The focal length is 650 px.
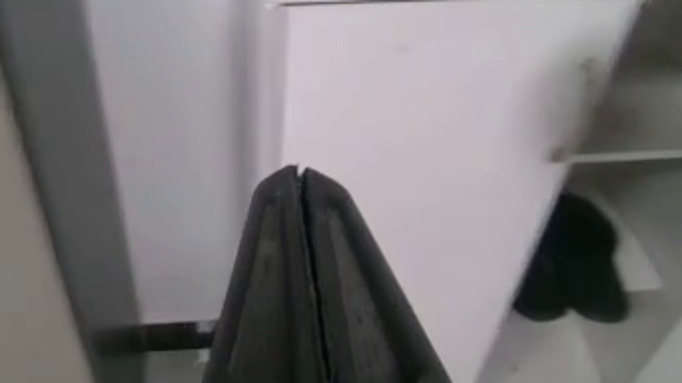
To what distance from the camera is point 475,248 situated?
1.933ft

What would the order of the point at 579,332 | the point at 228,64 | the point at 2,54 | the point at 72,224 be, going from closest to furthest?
the point at 2,54
the point at 72,224
the point at 228,64
the point at 579,332

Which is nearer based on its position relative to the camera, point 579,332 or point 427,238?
point 427,238

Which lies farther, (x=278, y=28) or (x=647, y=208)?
(x=647, y=208)

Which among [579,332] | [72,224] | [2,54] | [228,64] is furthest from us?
[579,332]

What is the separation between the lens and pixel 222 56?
0.709 meters

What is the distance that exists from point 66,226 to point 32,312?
0.093 m

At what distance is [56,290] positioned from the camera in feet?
1.759

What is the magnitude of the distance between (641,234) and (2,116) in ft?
2.331

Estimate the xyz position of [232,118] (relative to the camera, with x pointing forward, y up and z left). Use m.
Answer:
(0.760, 0.085, 0.130)

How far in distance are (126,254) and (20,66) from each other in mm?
463

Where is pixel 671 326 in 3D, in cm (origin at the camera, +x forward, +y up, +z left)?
(76.6, -14.9, -35.7)

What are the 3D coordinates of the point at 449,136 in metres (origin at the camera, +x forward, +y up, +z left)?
(0.501, 0.040, -0.077)

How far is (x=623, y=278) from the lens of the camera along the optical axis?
0.762m

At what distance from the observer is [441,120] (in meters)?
0.490

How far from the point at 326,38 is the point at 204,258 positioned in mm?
538

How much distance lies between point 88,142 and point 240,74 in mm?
179

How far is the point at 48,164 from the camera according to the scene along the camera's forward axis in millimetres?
473

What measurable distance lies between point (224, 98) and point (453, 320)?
0.347 metres

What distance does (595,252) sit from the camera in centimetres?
77.5

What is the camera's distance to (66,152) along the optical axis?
21.08 inches

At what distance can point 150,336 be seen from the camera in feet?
3.212

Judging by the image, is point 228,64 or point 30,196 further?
point 228,64
